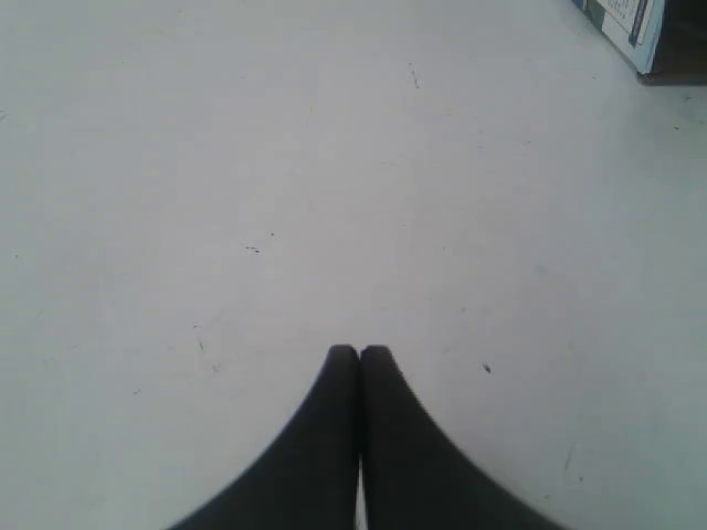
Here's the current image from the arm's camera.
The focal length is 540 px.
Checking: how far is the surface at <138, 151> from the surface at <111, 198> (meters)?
0.051 meters
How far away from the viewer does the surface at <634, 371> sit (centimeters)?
25.5 centimeters
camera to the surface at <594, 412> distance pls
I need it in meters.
0.240 meters
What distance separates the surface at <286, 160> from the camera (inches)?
15.0 inches
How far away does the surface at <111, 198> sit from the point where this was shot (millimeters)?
355 millimeters
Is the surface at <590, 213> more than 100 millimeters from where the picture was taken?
yes
